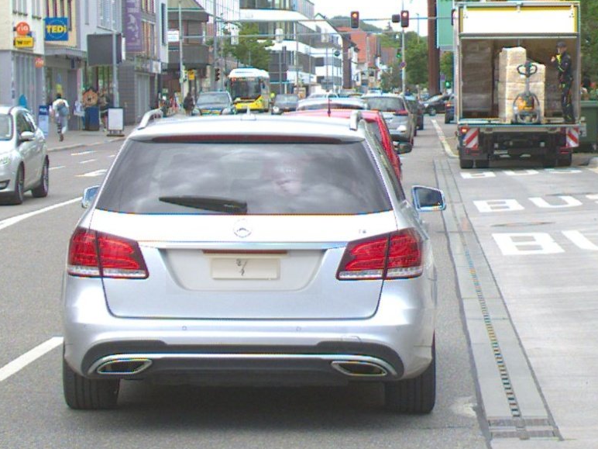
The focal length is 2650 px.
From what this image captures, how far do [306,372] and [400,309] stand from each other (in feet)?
1.65

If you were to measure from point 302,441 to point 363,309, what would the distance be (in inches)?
27.8

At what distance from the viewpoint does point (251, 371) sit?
11803 millimetres

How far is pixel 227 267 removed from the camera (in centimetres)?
1189

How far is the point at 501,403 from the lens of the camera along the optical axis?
1390 cm

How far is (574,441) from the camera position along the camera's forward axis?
483 inches

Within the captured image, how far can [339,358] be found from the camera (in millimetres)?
11786

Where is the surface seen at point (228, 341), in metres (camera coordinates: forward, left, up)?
(11.81, 0.31, -0.52)

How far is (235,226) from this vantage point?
11.9 meters

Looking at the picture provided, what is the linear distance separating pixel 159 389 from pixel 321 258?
96 cm

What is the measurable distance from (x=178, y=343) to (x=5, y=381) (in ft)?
10.3

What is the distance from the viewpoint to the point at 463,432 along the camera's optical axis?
41.3 feet

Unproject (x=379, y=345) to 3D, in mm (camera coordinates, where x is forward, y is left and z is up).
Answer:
(11786, -359, -534)

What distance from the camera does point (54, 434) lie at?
12362 millimetres

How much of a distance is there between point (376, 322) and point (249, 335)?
1.95 feet

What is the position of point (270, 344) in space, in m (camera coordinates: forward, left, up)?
(11.81, 0.13, -0.53)

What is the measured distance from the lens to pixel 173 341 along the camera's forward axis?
11801 millimetres
